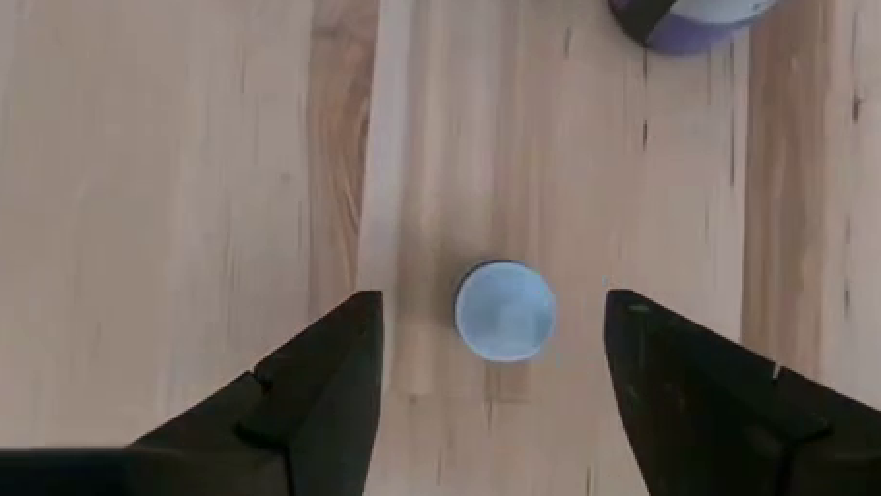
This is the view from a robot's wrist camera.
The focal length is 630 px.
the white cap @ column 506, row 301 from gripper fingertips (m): 0.003
